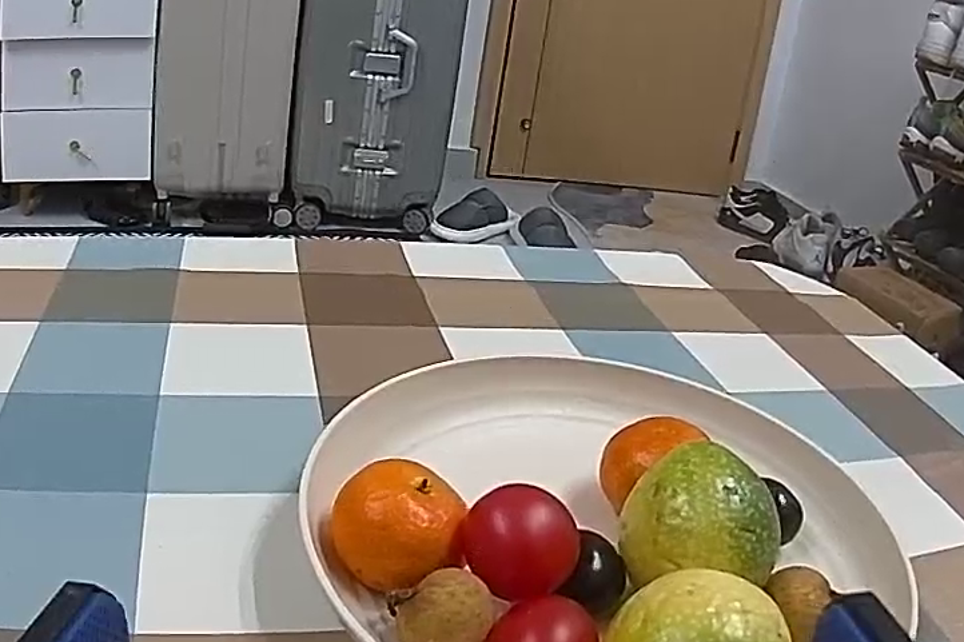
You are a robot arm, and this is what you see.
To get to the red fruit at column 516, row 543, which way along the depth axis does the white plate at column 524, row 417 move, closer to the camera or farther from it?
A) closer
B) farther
A
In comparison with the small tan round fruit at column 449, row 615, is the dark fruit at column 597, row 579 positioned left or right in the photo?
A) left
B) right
B
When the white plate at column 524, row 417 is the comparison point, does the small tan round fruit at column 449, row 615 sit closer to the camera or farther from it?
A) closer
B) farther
A
